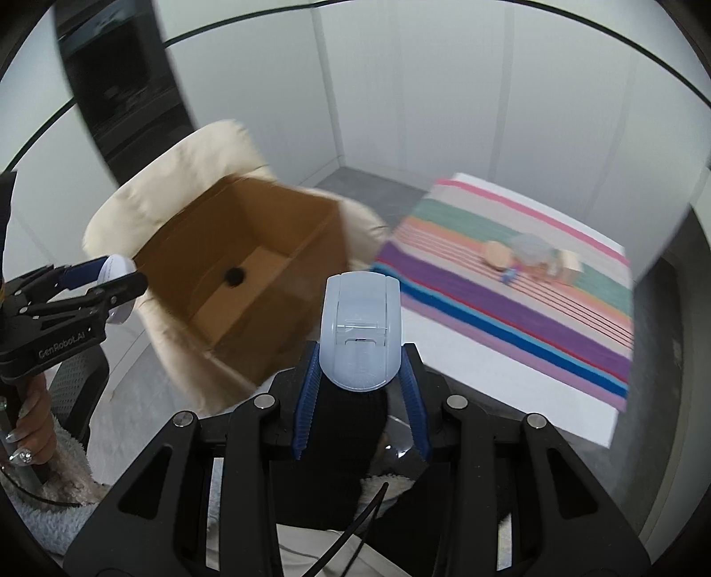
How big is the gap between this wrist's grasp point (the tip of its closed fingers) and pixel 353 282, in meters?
0.04

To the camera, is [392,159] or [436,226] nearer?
[436,226]

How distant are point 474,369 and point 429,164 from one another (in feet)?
3.63

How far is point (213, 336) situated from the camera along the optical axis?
509 millimetres

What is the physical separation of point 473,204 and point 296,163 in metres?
1.02

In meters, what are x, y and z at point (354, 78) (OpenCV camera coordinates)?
(-0.008, -0.986, 1.069)

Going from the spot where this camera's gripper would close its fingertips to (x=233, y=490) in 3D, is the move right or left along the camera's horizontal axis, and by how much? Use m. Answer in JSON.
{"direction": "left", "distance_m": 0.028}

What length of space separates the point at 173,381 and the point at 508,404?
533mm

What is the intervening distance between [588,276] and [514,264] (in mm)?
207

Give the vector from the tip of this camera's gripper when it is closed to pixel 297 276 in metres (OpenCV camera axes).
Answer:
(-0.079, -0.042, 0.224)

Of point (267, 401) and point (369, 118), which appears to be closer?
point (267, 401)

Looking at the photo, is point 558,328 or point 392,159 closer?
point 558,328

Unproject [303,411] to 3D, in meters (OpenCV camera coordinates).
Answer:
(-0.017, 0.041, 0.078)

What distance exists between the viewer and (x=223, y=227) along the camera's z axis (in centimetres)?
54.6

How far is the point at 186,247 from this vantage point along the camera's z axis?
0.48 m

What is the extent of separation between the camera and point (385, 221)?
1.26 metres

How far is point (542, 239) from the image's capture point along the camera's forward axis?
47.3cm

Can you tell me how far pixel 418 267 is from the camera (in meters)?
0.52

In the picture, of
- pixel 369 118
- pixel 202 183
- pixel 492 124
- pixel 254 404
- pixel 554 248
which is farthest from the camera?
pixel 369 118

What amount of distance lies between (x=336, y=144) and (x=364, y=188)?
34.8 centimetres

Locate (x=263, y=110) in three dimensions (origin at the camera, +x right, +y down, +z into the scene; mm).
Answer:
(-409, -751, 988)

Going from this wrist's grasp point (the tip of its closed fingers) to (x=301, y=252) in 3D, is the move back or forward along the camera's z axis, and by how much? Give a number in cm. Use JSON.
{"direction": "forward", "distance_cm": 21.3}

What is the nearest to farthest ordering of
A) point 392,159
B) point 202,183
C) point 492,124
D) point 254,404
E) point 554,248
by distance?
point 254,404, point 554,248, point 202,183, point 492,124, point 392,159

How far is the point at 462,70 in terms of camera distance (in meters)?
0.76

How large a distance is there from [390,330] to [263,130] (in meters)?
1.24

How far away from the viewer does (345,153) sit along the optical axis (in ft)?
4.98

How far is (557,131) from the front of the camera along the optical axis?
2.274 ft
